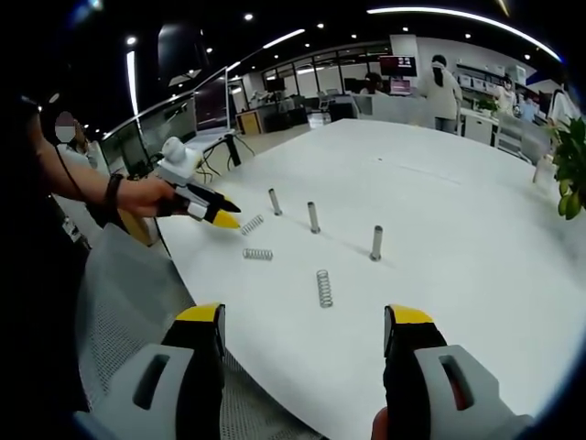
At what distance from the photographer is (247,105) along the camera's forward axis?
4.866 metres

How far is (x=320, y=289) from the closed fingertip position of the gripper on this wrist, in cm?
12.3

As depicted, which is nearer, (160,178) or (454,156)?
(160,178)

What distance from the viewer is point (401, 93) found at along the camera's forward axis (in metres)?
2.394

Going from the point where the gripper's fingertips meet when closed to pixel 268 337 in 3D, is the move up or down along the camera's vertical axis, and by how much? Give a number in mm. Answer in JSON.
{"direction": "down", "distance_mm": 76}

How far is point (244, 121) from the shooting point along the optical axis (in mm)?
4636

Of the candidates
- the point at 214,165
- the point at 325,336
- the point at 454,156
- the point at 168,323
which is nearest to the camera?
the point at 325,336

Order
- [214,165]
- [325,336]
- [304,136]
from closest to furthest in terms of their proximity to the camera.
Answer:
[325,336], [304,136], [214,165]

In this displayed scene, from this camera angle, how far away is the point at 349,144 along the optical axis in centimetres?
68.2

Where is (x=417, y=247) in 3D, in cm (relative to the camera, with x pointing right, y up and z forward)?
(18.3, -3.6, 26.4)

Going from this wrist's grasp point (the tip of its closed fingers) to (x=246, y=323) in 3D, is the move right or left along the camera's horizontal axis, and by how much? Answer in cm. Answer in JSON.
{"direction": "left", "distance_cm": 7.4}

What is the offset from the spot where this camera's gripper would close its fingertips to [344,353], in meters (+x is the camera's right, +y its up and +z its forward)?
(0.044, -0.079, 0.049)

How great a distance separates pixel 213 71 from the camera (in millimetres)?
4022

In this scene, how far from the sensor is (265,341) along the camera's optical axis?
0.658ft

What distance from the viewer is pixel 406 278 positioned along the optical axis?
229mm

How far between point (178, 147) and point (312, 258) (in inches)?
11.12

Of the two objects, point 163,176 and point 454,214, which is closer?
point 163,176

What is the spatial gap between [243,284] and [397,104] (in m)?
1.381

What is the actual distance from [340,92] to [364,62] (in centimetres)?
128.9

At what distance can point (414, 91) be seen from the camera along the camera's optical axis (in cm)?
223.1

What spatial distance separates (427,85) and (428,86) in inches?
0.63

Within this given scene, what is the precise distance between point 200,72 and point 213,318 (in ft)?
21.835

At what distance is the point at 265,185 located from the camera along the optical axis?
1.701 feet

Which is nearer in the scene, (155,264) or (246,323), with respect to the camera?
(246,323)

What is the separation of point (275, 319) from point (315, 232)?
166mm

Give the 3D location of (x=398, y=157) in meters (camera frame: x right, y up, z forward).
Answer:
(0.307, 0.210, 0.527)

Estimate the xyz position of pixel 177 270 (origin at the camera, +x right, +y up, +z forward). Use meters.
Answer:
(-0.254, -0.096, 0.334)
